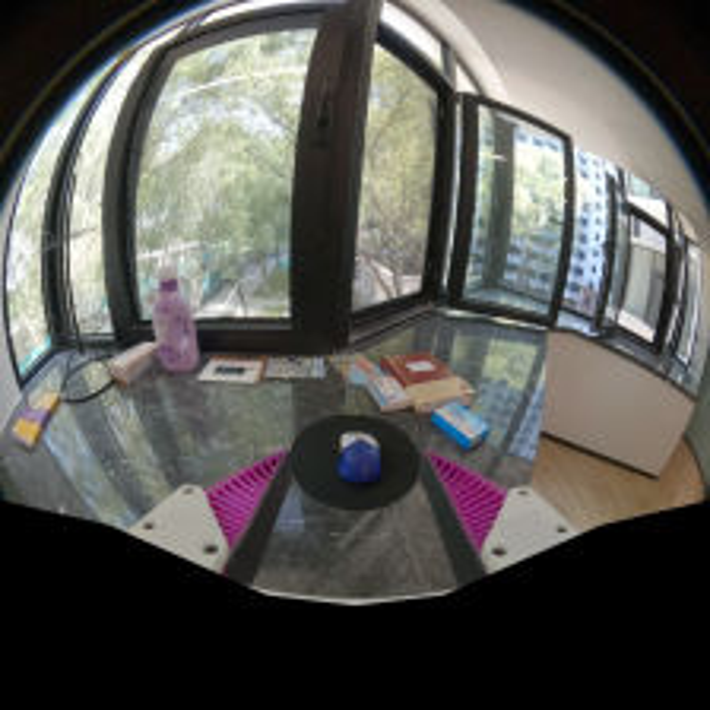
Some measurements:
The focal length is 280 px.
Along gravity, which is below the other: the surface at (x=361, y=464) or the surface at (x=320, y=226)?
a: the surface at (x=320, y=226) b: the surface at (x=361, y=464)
b

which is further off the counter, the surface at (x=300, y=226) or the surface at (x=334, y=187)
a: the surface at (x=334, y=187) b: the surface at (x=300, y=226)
a

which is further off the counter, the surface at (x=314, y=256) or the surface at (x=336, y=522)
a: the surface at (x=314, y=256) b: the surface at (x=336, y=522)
a

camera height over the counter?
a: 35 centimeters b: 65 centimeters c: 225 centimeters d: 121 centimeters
a

